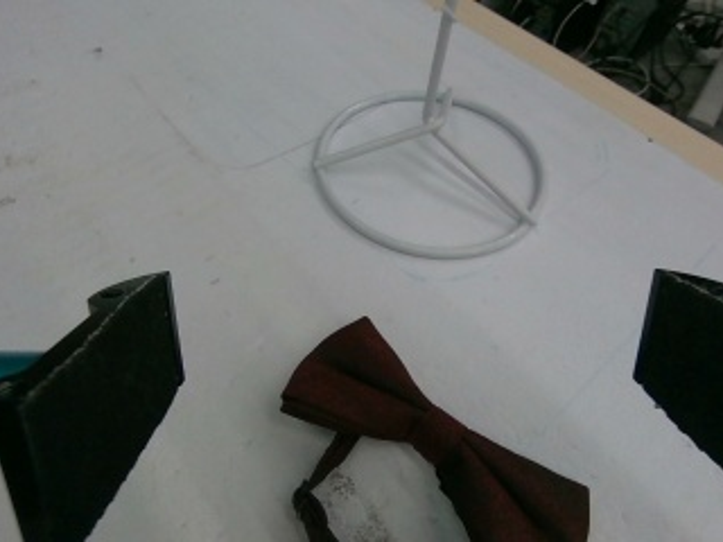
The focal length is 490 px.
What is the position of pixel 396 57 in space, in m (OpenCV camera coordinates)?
(0.026, -0.158, 0.362)

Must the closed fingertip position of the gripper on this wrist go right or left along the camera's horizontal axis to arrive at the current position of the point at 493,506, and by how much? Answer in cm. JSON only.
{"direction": "right", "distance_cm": 3.8}

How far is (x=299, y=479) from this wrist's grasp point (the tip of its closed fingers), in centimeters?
10.8

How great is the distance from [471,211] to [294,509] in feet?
0.578

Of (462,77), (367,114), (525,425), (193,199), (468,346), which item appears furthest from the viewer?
(462,77)

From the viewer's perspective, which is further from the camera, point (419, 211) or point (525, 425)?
point (419, 211)

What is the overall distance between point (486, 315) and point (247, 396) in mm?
117

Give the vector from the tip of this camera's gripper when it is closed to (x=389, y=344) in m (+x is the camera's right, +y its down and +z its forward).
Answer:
(0.006, 0.025, 0.111)

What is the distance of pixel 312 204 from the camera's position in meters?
0.271

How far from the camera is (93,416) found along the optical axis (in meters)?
0.066

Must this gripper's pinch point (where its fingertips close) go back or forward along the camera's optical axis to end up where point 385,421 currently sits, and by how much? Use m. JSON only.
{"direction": "forward", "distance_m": 0.073}

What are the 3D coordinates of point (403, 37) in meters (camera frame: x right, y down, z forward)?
(0.032, -0.181, 0.379)

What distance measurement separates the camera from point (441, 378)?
21.6 cm

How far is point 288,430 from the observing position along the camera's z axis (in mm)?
198

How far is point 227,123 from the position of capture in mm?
305

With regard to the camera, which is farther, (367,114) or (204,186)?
(367,114)

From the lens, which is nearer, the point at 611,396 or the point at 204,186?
the point at 611,396

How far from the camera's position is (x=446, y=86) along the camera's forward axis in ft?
1.119

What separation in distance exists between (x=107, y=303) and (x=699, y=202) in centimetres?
32.5

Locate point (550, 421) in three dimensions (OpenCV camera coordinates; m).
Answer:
(0.080, 0.063, 0.208)

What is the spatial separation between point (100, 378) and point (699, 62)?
1.930m

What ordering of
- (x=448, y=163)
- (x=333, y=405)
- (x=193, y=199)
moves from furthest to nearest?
1. (x=448, y=163)
2. (x=193, y=199)
3. (x=333, y=405)

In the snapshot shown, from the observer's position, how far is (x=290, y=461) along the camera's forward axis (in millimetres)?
191

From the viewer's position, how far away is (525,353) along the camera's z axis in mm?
225

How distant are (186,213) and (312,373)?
12.5 centimetres

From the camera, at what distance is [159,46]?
35.1cm

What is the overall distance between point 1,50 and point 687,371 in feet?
1.417
